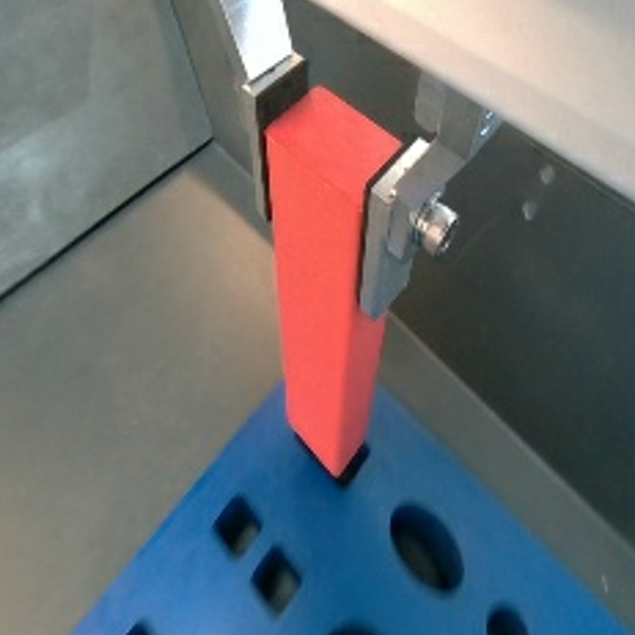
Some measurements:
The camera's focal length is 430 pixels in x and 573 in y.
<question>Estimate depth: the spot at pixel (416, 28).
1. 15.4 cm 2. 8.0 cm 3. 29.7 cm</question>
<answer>2.</answer>
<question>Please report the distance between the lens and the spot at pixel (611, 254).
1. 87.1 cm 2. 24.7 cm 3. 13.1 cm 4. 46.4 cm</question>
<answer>2.</answer>
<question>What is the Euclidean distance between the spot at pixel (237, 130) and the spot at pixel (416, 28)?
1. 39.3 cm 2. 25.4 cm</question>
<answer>1.</answer>
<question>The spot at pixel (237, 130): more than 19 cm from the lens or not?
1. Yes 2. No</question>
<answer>1.</answer>
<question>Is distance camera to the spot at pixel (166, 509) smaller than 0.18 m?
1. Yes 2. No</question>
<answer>2.</answer>
